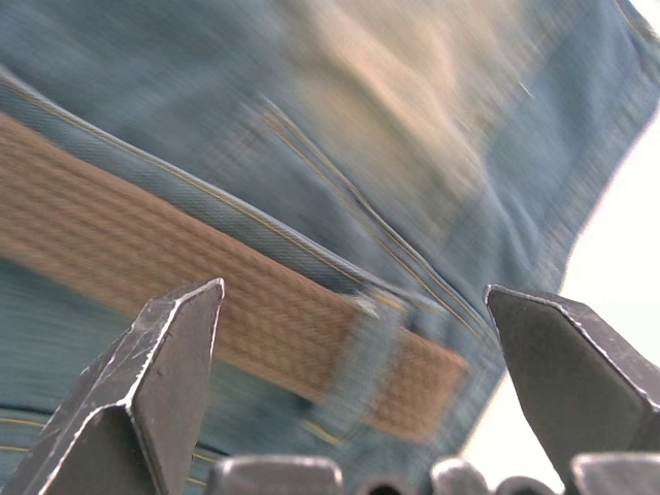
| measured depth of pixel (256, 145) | 13.8 centimeters |
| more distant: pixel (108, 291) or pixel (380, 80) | pixel (380, 80) |
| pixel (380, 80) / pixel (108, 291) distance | 12.3 centimeters |
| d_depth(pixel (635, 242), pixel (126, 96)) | 8.1 centimeters |
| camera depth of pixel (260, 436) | 13.0 centimeters |
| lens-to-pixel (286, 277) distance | 13.2 centimeters |
